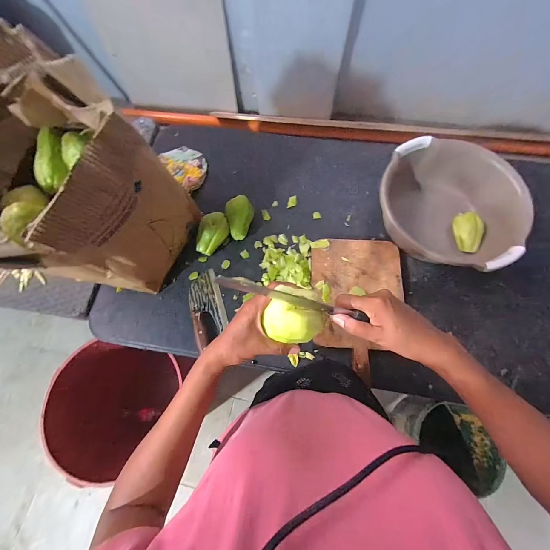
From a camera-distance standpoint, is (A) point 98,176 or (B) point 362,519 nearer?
(B) point 362,519

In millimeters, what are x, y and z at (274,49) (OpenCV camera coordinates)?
(-3, -1064, 1219)

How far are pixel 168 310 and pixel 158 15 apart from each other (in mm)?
1649

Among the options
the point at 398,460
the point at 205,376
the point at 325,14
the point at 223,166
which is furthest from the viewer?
the point at 325,14

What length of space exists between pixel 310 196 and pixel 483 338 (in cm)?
60.9

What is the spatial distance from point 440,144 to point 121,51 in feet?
5.45

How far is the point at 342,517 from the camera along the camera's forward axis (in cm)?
19.6

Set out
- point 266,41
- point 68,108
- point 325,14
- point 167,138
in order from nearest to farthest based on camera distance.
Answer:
point 68,108, point 167,138, point 325,14, point 266,41

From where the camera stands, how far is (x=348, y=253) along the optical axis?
28.23 inches

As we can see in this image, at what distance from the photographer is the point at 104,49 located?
1.36 m

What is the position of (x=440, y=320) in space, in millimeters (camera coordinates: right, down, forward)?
(434, 120, 676)

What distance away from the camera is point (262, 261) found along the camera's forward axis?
0.74 m

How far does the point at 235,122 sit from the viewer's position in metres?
1.40

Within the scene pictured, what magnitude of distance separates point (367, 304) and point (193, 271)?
0.54 metres

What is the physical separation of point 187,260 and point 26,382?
1.26 m

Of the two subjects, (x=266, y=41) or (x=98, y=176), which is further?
(x=266, y=41)

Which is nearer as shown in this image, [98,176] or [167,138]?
[98,176]

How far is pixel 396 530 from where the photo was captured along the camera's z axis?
18.8 centimetres

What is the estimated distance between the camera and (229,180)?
0.82 m

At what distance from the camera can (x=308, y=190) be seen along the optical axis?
0.81m

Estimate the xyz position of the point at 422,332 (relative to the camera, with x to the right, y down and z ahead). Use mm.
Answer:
(172, 67, 302)

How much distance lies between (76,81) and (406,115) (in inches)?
72.03

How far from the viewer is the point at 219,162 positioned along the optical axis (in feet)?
2.73
